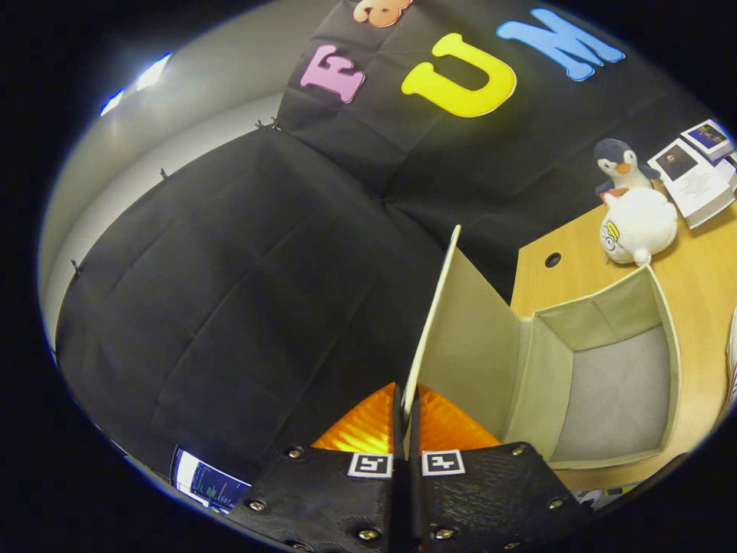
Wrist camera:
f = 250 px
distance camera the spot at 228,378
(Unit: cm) 56.1
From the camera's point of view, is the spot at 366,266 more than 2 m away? no
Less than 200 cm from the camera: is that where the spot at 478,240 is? yes
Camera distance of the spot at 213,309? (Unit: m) 0.613
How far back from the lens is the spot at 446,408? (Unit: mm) 101
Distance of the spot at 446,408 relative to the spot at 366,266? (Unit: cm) 77.1
